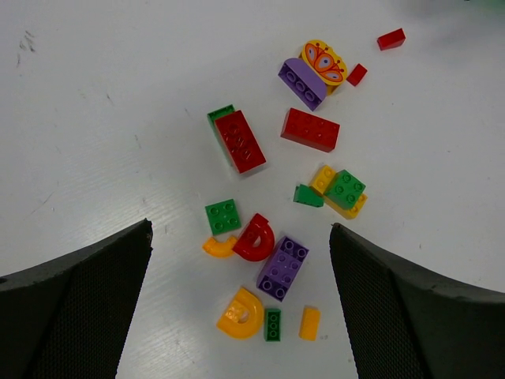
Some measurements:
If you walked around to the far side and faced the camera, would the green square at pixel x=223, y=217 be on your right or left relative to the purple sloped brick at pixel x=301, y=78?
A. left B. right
B. right
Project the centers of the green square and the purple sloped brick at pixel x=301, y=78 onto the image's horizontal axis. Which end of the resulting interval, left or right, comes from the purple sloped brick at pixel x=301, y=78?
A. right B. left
A. right
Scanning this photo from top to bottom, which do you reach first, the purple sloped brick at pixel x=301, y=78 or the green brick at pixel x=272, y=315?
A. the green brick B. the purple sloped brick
B. the purple sloped brick
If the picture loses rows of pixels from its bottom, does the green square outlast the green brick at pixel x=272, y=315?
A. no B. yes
B. yes
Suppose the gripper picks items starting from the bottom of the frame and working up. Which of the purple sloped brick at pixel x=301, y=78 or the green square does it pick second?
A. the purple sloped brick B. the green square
A. the purple sloped brick
